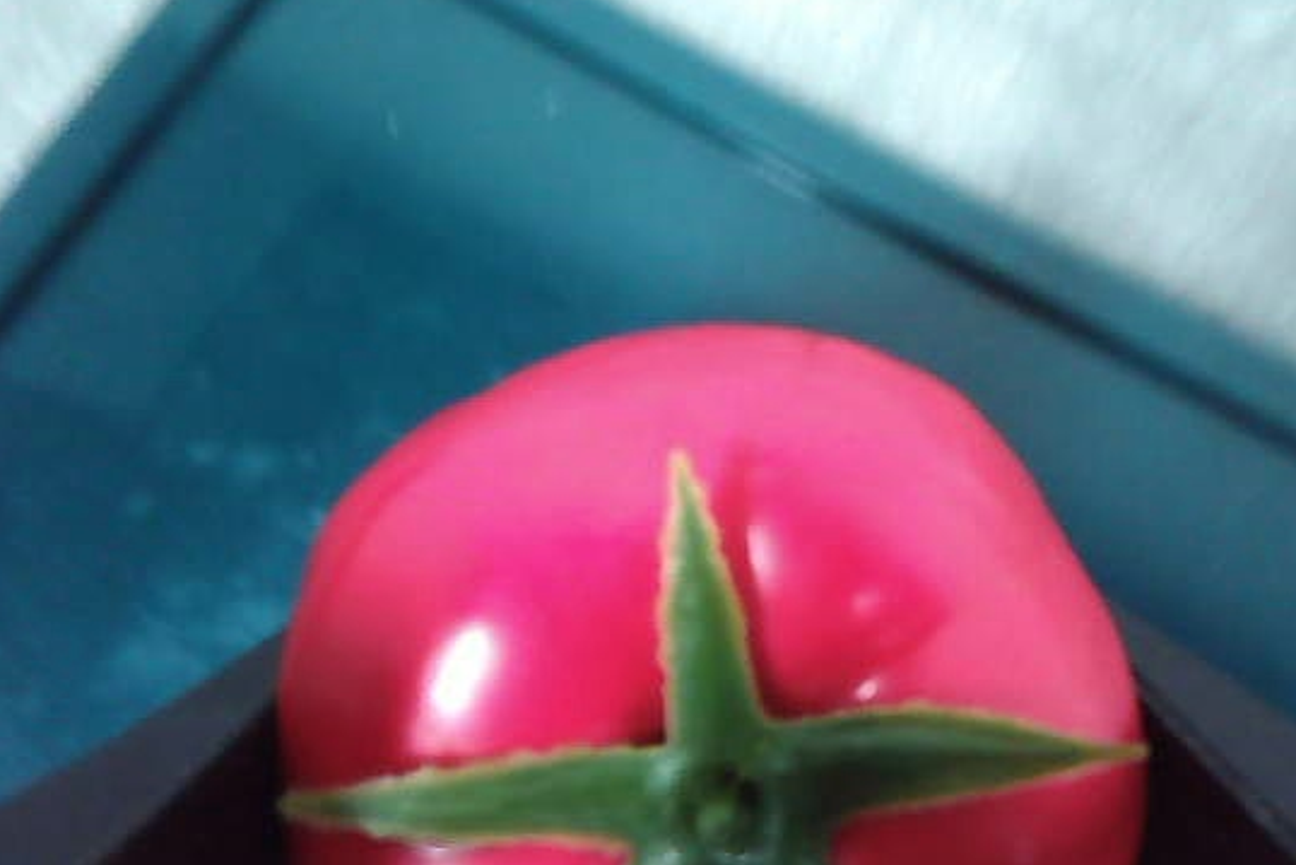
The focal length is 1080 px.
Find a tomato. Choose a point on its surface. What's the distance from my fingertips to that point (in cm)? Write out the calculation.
Where the fingertips would meet: at (714, 609), depth ~ 12.3 cm
Tomato: at (800, 678), depth ~ 8.5 cm
Ahead = object depth - fingertip depth = 8.5 - 12.3 = -3.8 cm
Right of the fingertips ~ 0.6 cm
Down from the fingertips ~ -0.4 cm
Total distance = sqrt(ahead**2 + right**2 + down**2) = sqrt((-3.8)**2 + 0.6**2 + (-0.4)**2) = 3.9 cm
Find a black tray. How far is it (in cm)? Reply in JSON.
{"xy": [384, 169], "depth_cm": 17.2}
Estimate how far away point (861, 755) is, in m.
0.082
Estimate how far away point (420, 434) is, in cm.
10.7
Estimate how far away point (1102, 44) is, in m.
0.176
